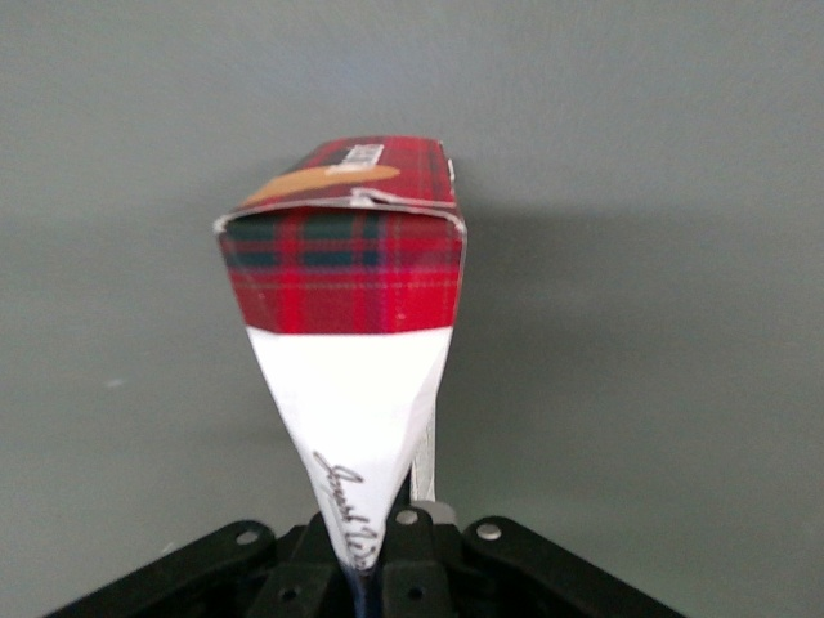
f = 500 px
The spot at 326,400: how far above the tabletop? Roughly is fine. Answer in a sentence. The spot at 326,400 is 13 cm above the tabletop.
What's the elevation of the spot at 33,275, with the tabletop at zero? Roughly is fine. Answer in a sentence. The spot at 33,275 is 0 cm above the tabletop.
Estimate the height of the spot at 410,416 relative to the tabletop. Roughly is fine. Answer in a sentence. Relative to the tabletop, the height of the spot at 410,416 is 13 cm.
